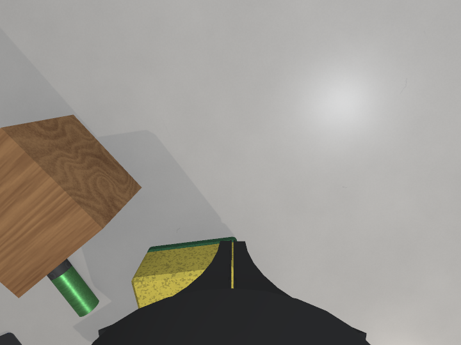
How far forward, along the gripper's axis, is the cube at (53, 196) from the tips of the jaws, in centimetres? 1.1 cm
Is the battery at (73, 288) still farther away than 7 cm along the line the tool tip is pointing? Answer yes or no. no
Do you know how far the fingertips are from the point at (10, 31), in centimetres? 16.7 cm
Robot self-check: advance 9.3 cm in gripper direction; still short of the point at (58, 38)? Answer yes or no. no
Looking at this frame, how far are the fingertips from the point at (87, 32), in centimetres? 13.9 cm
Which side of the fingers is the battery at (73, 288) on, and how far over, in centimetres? 10.0 cm to the left
